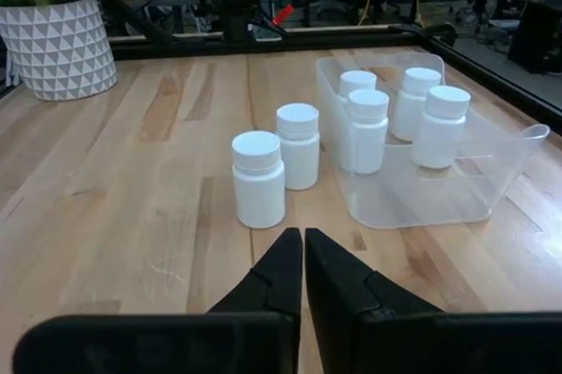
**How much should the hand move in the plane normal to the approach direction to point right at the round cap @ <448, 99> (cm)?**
Right: 14.1 centimeters, up: 2.3 centimeters.

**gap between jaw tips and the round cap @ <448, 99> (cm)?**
25.9 centimeters.

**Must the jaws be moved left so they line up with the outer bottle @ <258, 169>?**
Yes.

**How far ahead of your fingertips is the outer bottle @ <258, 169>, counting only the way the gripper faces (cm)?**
14.2 centimeters.

